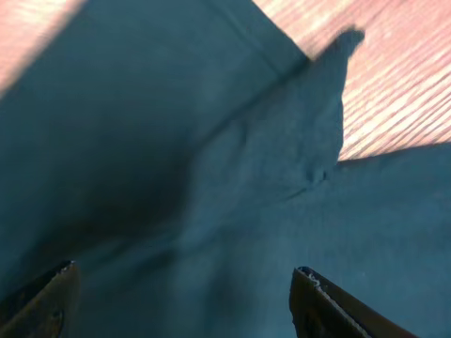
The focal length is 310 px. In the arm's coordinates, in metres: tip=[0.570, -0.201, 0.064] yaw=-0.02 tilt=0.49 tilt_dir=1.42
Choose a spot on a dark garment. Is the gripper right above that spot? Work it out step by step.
Dark garment: pixel (145, 165)
Spot straight below the gripper: (176, 238)
Offset right in the picture ≈ -0.016 m
Offset up in the picture ≈ 0.038 m
Picture right, in the arm's axes = (cos(yaw), sin(yaw)) = (cos(-0.02), sin(-0.02)) = (1.000, -0.020)
Picture up, in the arm's axes = (-sin(yaw), cos(yaw)) = (0.020, 1.000)
Move = offset right × picture right + offset up × picture up = -0.016 × (1.000, -0.020) + 0.038 × (0.020, 1.000) = (-0.015, 0.038) m
Target = tip + move = (0.570, -0.201) + (-0.015, 0.038) = (0.555, -0.163) m
Distance to move = √((-0.015)² + 0.038²) = 0.041 m
Lined up (within 0.02 m)? 0.041 ≥ 0.02, so no
